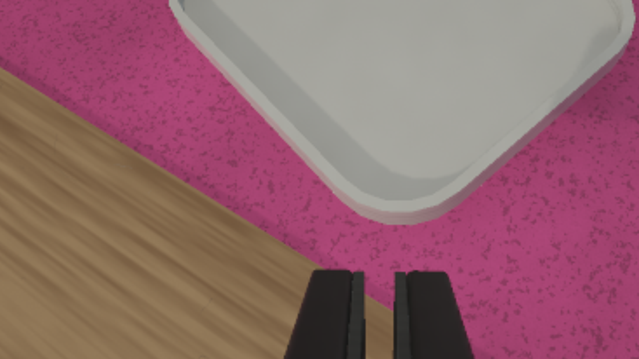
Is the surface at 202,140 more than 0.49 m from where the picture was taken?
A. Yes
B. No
B
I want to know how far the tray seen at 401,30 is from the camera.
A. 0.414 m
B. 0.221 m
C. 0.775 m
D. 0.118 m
B
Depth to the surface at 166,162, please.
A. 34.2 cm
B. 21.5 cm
B
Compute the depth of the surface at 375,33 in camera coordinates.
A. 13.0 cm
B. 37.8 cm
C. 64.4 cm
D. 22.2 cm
D
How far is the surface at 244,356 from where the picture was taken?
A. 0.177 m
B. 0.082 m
A
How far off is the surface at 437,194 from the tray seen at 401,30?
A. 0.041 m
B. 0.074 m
B
